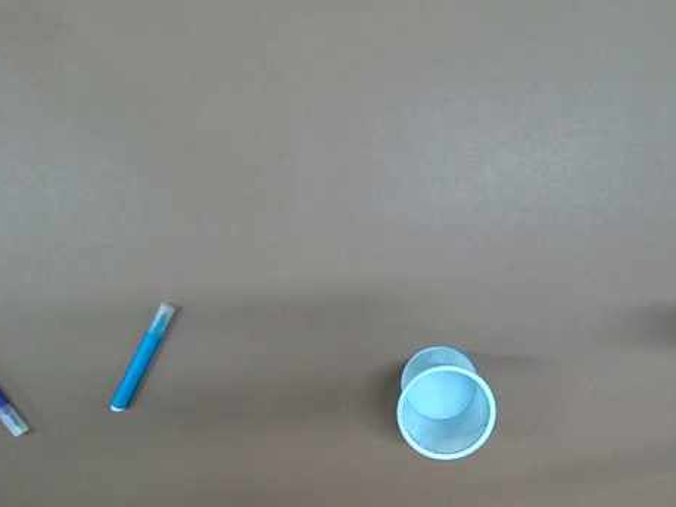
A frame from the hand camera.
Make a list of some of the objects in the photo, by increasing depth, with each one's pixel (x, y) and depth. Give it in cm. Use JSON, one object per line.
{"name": "blue marker", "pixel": [146, 350], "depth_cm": 59.9}
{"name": "light blue cup", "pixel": [445, 410], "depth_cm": 61.3}

